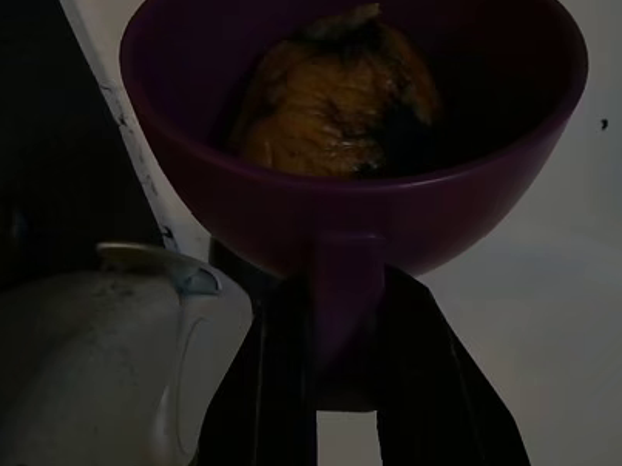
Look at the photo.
**Question:** I'd like to know which is nearer the camera: the purple bowl at (346, 210) or the spot at pixel (517, 31).
**Answer:** The purple bowl at (346, 210).

**Question:** Roughly how far is the purple bowl at (346, 210) from the spot at pixel (389, 30) in the actual scene?
**Answer:** 7.9 centimeters.

**Question:** Which is closer to the camera if you compare the spot at pixel (338, 290) and the spot at pixel (513, 27)?
**Answer:** The spot at pixel (338, 290).

**Question:** need distance the spot at pixel (164, 384) to the spot at pixel (517, 31)
**Answer:** 19.0 centimeters.

**Question:** What distance separates the spot at pixel (164, 384) from the camera?
**Answer:** 25.3 centimeters.

**Question:** checking depth order, the spot at pixel (568, 70) or the spot at pixel (389, 30) nearer the camera?
**Answer:** The spot at pixel (568, 70).

**Question:** distance from camera to the spot at pixel (201, 330)?
**Answer:** 30.2 centimeters.

